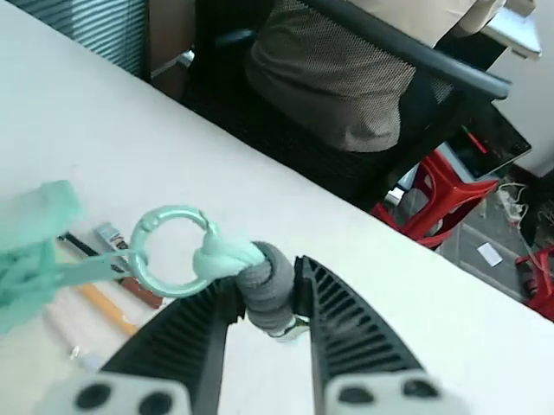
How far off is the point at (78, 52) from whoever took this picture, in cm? 51.9 centimeters.
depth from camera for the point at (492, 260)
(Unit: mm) 1656 millimeters.
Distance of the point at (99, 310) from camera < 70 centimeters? Yes.
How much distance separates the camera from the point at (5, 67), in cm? 46.3 centimeters.
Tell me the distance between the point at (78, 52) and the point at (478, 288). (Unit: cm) 61.1 centimeters.
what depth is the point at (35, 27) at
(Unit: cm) 51.8 centimeters.
